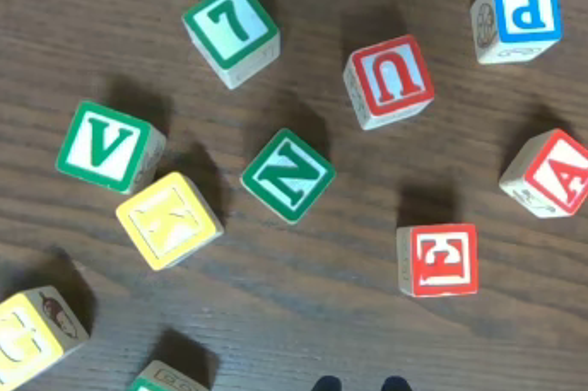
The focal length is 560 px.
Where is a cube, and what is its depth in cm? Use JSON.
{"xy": [554, 175], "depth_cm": 24.6}
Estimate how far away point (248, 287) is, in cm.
25.6
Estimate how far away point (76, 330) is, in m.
0.237
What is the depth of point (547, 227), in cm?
27.6
